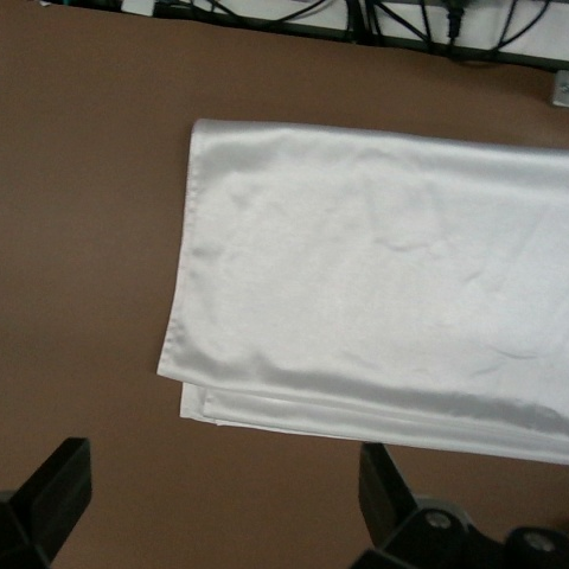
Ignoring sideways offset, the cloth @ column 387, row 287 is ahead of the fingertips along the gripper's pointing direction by 14.8 inches.
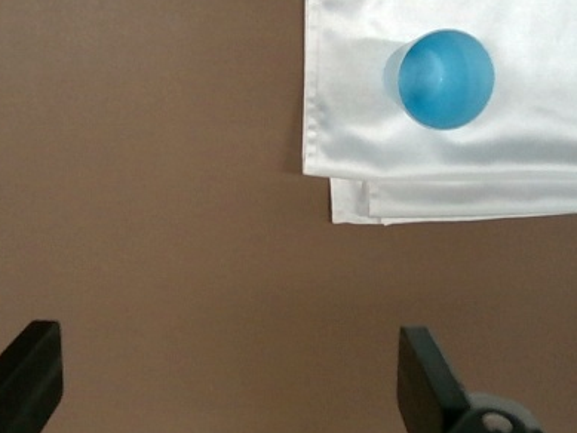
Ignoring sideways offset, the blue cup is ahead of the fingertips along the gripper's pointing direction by 11.1 inches.
